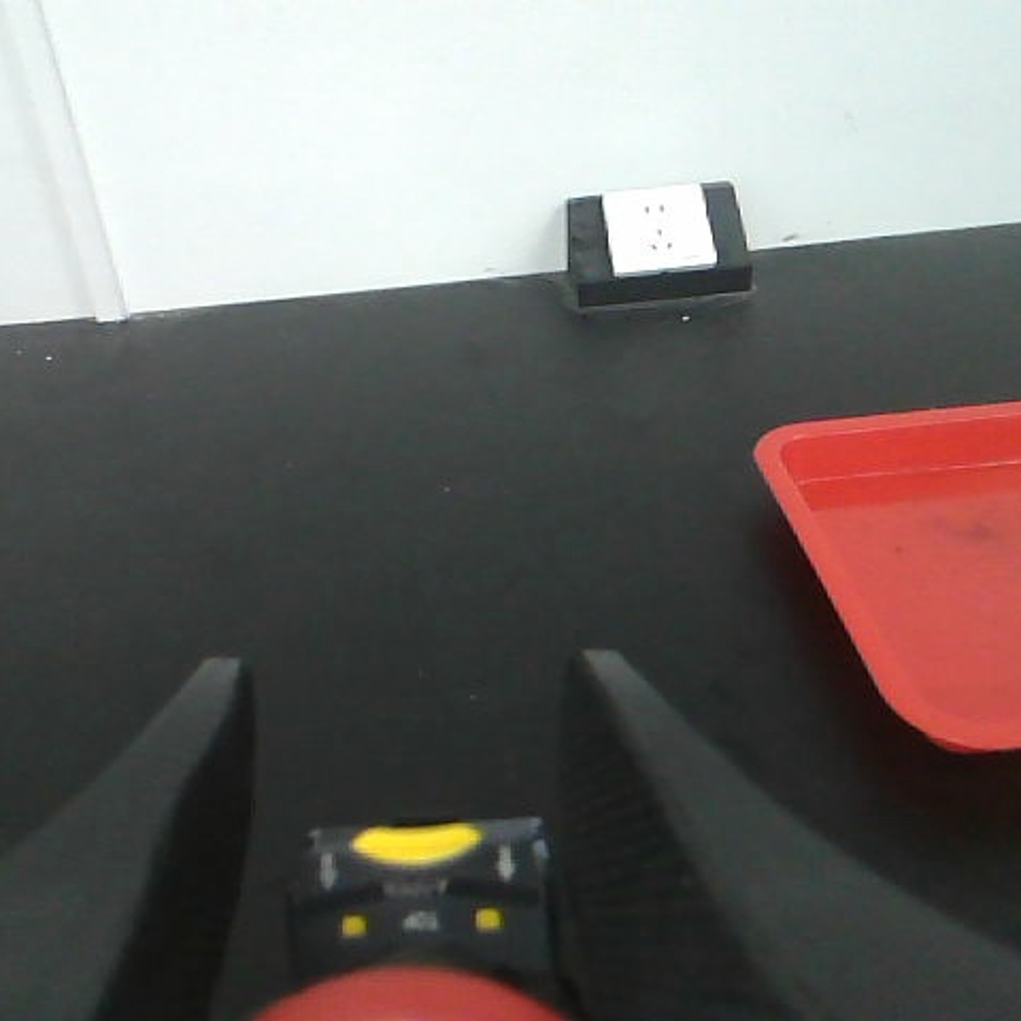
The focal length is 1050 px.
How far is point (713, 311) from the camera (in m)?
0.870
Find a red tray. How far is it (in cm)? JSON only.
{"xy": [958, 526], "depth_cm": 59.2}
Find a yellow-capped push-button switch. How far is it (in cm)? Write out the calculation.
Location: (390, 845)
Opposite edges: (354, 850), (477, 842)
Apparent span = sqrt((477 - 354)**2 + (850 - 842)**2) = 123 px
True span ~ 1.3 cm
Distance = focal length * true span / apparent span = 1050 * 1.3 / 123 = 11.1 cm
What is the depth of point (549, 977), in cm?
9.6
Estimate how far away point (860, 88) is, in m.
0.893
